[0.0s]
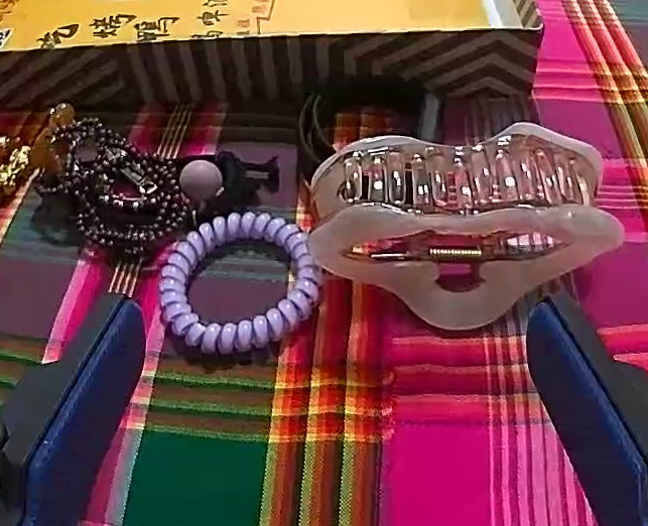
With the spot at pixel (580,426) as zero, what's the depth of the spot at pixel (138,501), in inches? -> about 2.6 in
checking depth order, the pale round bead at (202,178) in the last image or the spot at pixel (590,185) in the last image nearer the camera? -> the spot at pixel (590,185) in the last image
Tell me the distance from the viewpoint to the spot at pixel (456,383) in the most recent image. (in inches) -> about 7.0 in
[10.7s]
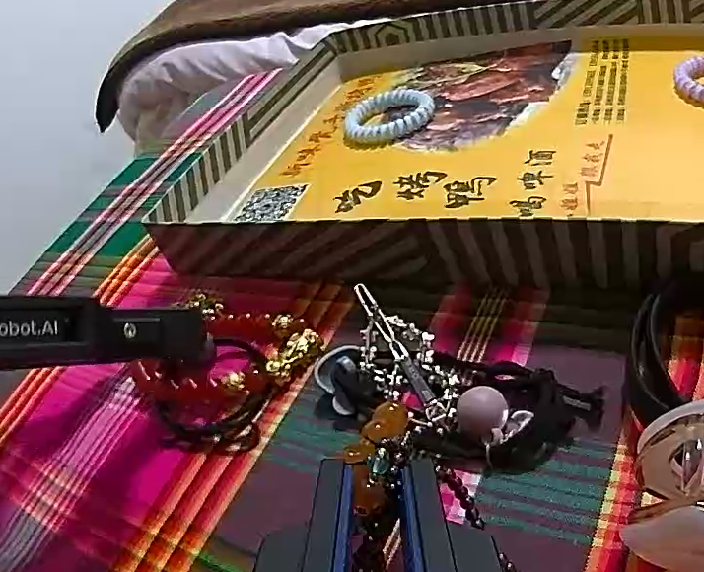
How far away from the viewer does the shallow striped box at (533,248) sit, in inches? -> about 7.7 in
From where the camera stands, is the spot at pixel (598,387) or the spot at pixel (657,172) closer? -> the spot at pixel (598,387)
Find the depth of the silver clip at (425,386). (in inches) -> about 7.3 in
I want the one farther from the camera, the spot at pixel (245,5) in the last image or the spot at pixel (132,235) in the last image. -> the spot at pixel (245,5) in the last image
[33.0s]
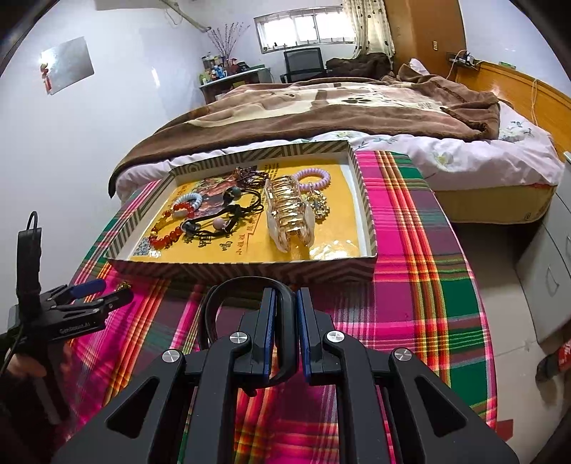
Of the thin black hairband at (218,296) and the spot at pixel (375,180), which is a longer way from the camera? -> the spot at pixel (375,180)
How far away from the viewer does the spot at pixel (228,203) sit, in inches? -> about 11.5 in
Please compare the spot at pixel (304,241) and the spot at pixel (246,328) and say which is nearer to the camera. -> the spot at pixel (246,328)
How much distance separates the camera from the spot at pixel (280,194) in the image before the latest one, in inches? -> about 12.8 in
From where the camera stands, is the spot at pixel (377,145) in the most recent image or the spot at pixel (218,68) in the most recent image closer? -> the spot at pixel (377,145) in the most recent image
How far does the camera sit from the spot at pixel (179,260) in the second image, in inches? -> about 11.7 in
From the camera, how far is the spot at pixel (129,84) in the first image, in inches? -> about 9.8 in
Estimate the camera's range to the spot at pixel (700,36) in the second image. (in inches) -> about 12.0 in
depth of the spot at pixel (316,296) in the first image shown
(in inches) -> about 7.5 in
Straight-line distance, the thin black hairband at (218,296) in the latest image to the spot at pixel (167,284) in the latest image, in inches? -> about 5.1 in
